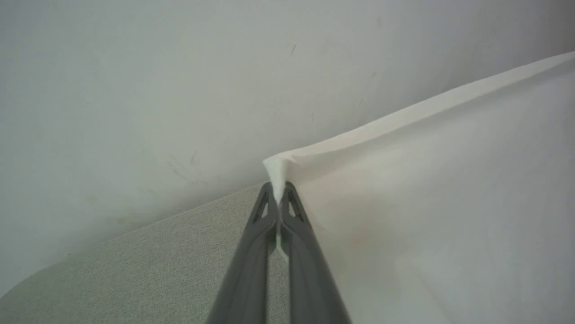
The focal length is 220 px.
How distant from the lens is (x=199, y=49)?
0.30 m

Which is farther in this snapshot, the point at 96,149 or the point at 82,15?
the point at 96,149

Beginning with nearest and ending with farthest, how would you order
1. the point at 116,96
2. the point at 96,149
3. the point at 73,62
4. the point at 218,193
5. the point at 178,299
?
the point at 178,299 < the point at 73,62 < the point at 116,96 < the point at 96,149 < the point at 218,193

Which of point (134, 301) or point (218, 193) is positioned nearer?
point (134, 301)

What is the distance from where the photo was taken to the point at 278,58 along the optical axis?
346mm

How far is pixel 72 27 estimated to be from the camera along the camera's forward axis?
23.7 cm

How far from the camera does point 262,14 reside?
29.6cm

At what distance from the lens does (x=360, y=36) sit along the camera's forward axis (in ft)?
1.20

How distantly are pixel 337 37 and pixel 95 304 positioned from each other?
1.564 feet

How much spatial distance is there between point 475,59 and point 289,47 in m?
0.47

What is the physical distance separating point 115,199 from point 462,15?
761 millimetres

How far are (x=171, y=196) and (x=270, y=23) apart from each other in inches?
15.04

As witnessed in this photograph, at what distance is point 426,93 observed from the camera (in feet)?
1.70

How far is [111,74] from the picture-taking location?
284 millimetres

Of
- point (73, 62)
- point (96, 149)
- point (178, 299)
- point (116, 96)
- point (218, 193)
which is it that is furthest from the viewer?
point (218, 193)

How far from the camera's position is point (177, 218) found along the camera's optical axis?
0.987 feet

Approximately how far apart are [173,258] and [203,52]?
272mm

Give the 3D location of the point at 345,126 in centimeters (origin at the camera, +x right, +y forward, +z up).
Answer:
(13.3, 50.3, 10.4)

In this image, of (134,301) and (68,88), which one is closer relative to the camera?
(134,301)

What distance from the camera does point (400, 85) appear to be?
47.3 centimetres

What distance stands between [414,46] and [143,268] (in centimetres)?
56.5

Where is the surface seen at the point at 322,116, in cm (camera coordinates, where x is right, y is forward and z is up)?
(7.5, 45.9, 11.6)

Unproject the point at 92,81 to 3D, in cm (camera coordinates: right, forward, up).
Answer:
(-25.6, 28.1, 12.0)
